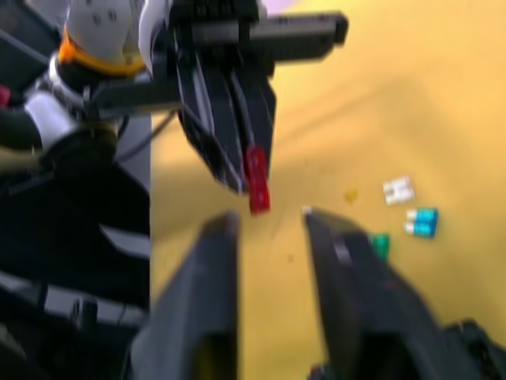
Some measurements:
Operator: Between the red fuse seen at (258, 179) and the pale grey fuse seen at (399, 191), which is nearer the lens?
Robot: red fuse
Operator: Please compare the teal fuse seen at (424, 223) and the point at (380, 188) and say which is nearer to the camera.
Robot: teal fuse seen at (424, 223)
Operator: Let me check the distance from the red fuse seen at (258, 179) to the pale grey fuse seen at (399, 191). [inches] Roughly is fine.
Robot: 7
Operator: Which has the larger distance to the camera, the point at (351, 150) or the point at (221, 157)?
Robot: point at (351, 150)
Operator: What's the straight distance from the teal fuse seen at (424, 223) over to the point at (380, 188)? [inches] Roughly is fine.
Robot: 2
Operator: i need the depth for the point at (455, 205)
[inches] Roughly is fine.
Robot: 9
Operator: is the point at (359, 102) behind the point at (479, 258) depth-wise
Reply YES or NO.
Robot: YES
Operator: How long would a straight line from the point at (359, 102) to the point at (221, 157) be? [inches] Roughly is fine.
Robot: 9
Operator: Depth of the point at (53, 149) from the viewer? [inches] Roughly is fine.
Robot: 12
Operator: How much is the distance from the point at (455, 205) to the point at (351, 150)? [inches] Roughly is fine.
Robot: 4
